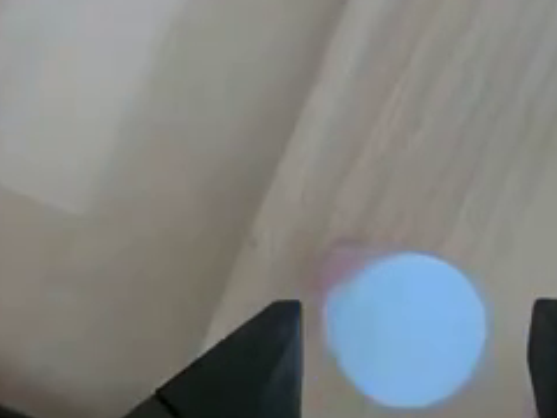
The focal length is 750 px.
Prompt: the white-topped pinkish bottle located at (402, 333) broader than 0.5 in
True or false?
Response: True.

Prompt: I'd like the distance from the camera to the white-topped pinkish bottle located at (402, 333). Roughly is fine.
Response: ~13 cm.

